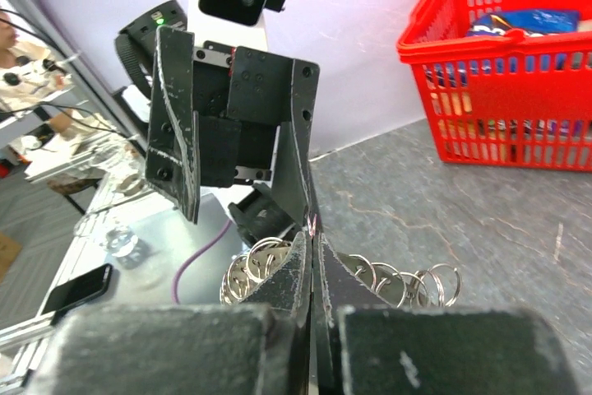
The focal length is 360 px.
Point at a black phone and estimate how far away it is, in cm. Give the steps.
Position in the image: (72, 287)
Opposite edges: (44, 306), (111, 276)
Apparent size = √((111 - 44)² + (306 - 276)²) = 73 px
Physical size ≈ 15.0 cm
Distance = focal length · physical size / apparent size = 360 · 15.0 / 73 = 74.0 cm
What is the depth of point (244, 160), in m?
0.269
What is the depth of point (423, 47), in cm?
46.2
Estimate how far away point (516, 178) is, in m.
0.568
